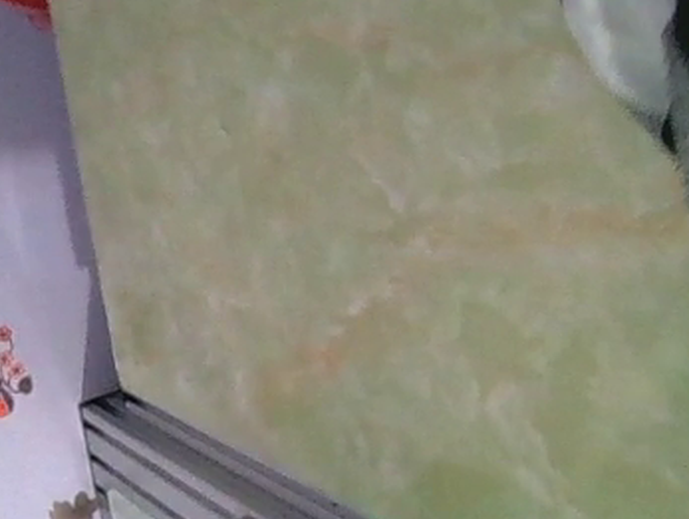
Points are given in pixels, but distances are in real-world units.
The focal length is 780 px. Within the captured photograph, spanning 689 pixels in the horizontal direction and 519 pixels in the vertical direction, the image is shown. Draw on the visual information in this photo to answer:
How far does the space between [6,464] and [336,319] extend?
38.2 centimetres

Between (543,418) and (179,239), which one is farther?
(179,239)

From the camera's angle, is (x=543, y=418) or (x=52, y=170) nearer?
(x=543, y=418)

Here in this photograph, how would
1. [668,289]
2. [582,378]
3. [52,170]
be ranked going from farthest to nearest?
[52,170] → [582,378] → [668,289]

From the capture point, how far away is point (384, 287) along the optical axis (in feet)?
1.03

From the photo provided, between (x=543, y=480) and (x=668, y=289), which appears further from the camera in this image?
(x=543, y=480)

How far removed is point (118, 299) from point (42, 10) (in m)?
0.23

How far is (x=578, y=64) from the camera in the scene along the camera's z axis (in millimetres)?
228

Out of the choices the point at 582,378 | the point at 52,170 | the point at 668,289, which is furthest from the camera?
the point at 52,170

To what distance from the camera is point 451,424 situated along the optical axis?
11.96 inches

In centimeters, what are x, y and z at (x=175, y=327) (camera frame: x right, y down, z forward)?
(-10.2, 4.1, 46.7)

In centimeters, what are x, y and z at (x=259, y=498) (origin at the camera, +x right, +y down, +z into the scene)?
(-4.9, 13.7, 44.3)

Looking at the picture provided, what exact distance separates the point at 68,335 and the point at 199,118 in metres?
0.30

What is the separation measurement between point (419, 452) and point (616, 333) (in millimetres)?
114

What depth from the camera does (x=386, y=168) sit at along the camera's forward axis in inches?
11.74

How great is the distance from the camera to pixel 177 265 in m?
0.45

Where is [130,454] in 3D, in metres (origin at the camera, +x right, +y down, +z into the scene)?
(-0.160, 0.145, 0.572)

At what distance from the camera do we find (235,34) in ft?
1.15

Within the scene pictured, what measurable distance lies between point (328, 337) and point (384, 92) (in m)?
0.12

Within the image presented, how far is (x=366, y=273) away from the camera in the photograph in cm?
32.2

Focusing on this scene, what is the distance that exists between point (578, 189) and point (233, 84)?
185 millimetres

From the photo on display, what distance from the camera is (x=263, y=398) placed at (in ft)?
1.34

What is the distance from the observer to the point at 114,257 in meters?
0.51
